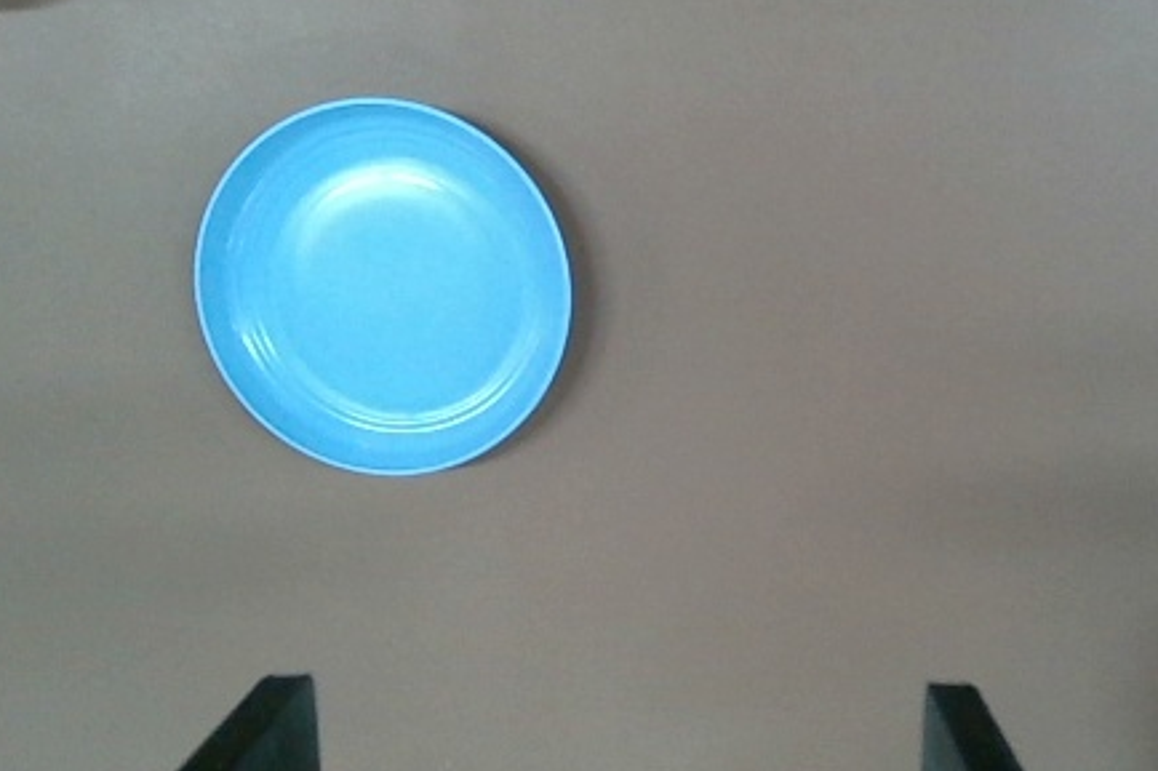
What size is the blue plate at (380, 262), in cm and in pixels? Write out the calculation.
True size ≈ 19.9 cm
Edges: (382, 100), (382, 473)
Apparent size = 473 - 100 = 373 px
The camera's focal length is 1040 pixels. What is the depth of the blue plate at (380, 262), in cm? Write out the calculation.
Distance = focal length * true size / apparent size = 1040 * 19.9 / 373 = 55.5 cm
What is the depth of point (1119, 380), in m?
0.560
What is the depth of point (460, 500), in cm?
58.5
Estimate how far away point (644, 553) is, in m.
0.588
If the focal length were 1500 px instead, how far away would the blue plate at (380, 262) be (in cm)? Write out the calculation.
Distance = focal length * true size / apparent size = 1500 * 19.9 / 373 = 80.0 cm
